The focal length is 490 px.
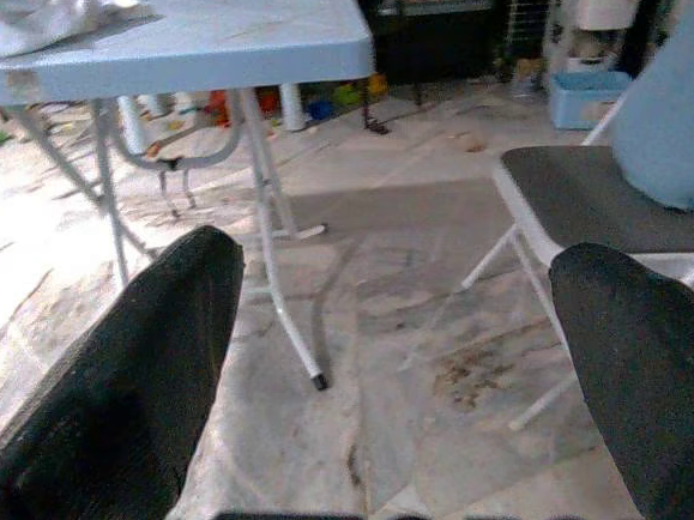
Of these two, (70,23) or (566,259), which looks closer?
(566,259)

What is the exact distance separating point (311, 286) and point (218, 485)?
525 mm

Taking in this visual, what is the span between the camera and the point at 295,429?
966 mm

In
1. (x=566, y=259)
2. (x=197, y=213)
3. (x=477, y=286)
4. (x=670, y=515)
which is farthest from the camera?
(x=197, y=213)

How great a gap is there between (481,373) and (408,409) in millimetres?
179

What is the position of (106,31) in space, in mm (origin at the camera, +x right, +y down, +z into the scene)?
(-304, -289, 620)

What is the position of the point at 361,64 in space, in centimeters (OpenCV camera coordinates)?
(1.6, -21.5, 53.3)

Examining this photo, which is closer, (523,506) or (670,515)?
(670,515)

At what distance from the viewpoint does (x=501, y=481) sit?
2.825 ft

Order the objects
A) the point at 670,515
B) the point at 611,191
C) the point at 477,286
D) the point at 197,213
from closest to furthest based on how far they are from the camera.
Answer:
the point at 670,515
the point at 611,191
the point at 477,286
the point at 197,213

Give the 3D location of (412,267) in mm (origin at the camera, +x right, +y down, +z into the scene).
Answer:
(175, 21, 1301)

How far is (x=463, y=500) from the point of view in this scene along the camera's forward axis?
842 mm

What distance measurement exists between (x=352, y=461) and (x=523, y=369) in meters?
0.405

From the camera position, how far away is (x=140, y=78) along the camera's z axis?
0.534 metres

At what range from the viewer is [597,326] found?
86 millimetres

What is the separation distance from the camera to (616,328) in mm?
79

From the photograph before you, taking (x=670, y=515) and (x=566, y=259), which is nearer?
(x=670, y=515)

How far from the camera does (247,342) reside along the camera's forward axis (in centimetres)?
115.3

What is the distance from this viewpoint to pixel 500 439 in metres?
0.918

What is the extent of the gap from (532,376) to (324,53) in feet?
2.587

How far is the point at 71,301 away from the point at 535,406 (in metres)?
1.184

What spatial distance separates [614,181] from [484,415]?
0.497m

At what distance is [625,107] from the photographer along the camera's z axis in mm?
882
